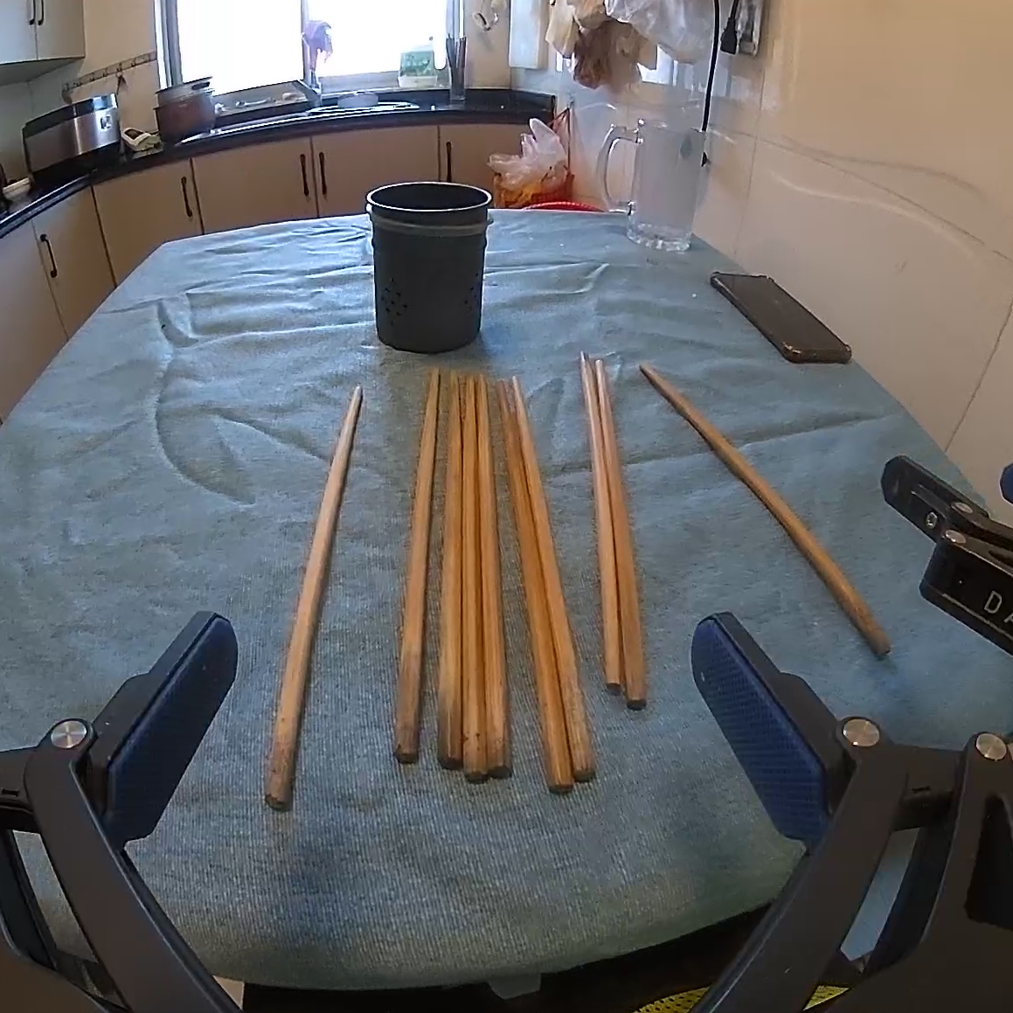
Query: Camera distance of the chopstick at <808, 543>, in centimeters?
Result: About 22 cm
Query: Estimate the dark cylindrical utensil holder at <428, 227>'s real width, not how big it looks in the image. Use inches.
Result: About 3 in
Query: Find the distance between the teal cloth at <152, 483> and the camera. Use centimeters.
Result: About 25 cm
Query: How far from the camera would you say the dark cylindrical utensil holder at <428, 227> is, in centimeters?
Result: About 30 cm
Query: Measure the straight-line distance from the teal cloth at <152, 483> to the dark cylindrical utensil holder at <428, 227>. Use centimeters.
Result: About 21 cm
